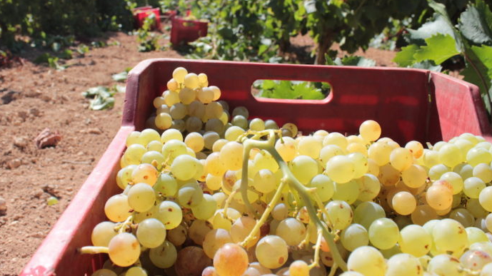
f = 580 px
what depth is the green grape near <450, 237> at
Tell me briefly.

Looks like 10.2 inches.

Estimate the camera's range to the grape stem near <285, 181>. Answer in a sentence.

It's about 10.2 inches away.

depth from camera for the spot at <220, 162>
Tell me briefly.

Approximately 12.3 inches.

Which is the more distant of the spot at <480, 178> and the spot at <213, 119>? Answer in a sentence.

The spot at <213, 119> is deeper.

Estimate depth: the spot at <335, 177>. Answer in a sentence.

I'd estimate 11.4 inches.

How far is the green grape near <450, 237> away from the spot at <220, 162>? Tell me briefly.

Roughly 4.7 inches in a straight line.

